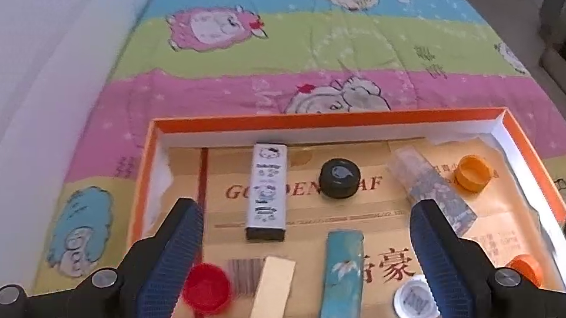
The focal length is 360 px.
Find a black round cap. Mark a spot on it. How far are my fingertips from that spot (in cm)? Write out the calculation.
Where the fingertips would meet: pixel (308, 204), depth ≈ 13.1 cm
Black round cap: pixel (340, 177), depth ≈ 25.2 cm
Ahead = object depth - fingertip depth = 25.2 - 13.1 = 12.1 cm
Right of the fingertips ≈ 2.2 cm
Down from the fingertips ≈ 1.3 cm
Straight-line distance = √(ahead² + right² + down²) = √(12.1² + 2.2² + 1.3²) = 12.4 cm
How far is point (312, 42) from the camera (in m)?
0.406
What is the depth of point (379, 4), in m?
0.496
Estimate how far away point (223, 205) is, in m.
0.241
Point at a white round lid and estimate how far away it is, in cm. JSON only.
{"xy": [415, 307], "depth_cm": 18.9}
